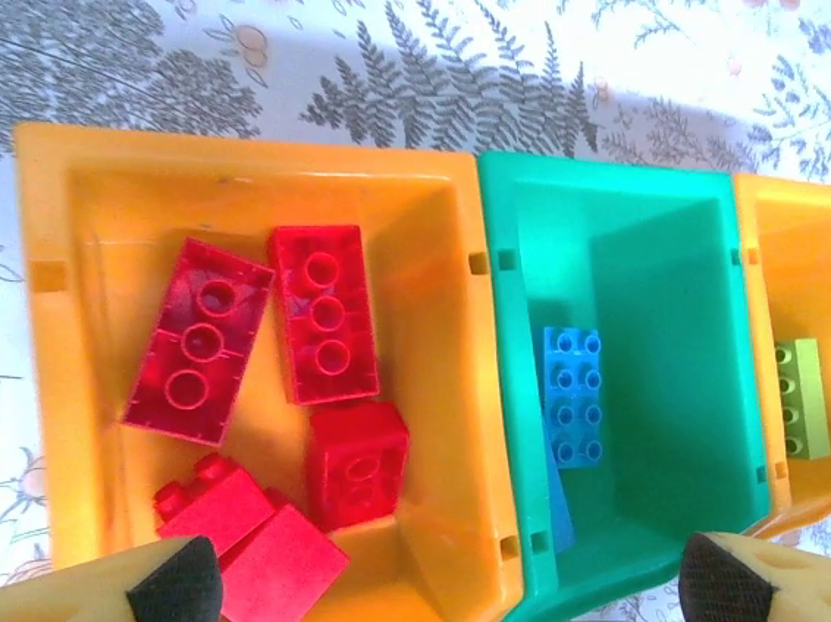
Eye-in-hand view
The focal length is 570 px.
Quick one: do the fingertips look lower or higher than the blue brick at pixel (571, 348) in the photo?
In the photo, the fingertips appear lower than the blue brick at pixel (571, 348).
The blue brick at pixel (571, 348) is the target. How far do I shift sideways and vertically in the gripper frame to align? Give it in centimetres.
Go 5.8cm to the right and 4.0cm down.
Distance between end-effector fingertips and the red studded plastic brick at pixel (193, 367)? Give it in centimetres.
About 12.9cm straight-line.
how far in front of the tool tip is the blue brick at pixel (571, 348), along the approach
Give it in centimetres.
Still 16.5cm.
